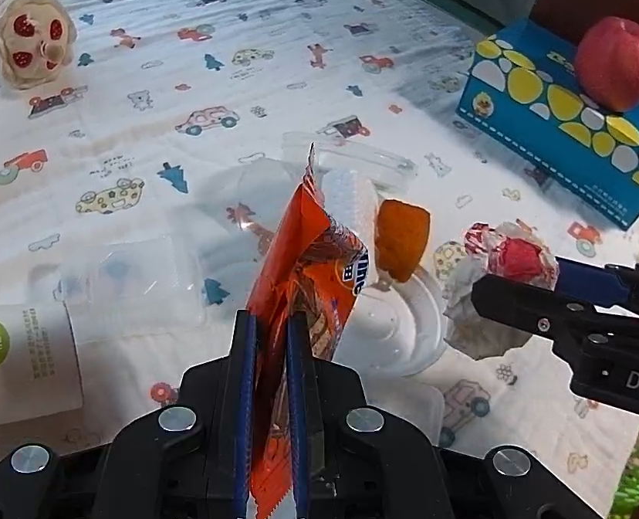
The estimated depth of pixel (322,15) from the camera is 0.55 m.
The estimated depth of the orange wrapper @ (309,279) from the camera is 0.13 m.
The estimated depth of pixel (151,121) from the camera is 0.35 m.
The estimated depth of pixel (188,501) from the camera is 0.07 m.
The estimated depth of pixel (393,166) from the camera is 0.38 m.
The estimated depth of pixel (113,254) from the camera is 0.27 m.
